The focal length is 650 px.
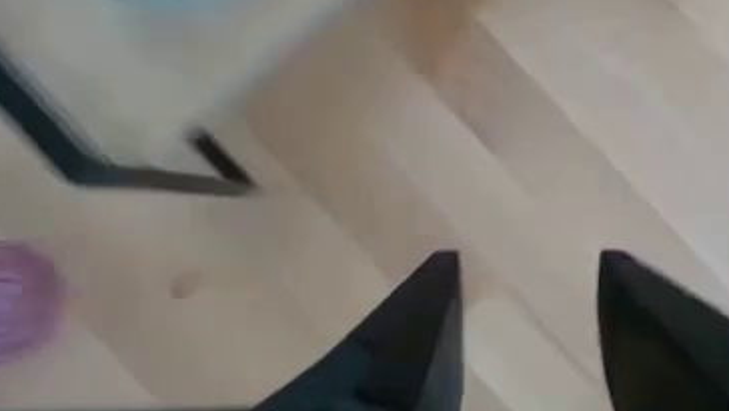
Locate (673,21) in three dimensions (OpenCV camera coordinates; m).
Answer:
(0.184, -0.110, 0.360)

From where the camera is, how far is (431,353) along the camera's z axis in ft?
0.229

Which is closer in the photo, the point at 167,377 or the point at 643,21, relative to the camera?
the point at 643,21

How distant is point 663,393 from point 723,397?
1.5cm

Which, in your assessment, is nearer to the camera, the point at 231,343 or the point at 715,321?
the point at 715,321

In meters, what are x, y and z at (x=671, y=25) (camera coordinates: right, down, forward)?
(0.183, -0.108, 0.360)

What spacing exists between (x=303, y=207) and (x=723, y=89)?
258mm

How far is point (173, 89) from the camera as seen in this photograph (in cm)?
24.0

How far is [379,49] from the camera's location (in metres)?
0.380

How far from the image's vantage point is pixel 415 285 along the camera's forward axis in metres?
0.091

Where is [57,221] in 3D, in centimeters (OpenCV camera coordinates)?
(-17.1, 0.8, 39.9)

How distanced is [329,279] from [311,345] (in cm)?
3.9

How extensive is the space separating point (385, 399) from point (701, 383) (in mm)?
33

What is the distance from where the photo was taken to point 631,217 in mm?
363

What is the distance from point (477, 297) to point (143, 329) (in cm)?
19.0

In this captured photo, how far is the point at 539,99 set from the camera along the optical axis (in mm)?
369

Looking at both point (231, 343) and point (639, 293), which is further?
point (231, 343)

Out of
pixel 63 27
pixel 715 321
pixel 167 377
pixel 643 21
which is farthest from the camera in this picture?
pixel 167 377

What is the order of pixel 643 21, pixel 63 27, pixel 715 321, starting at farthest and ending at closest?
pixel 643 21
pixel 63 27
pixel 715 321

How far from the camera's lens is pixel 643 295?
8.2cm

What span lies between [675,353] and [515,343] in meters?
0.313

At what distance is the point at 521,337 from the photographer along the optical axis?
37.1 centimetres

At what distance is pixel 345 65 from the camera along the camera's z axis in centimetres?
38.2
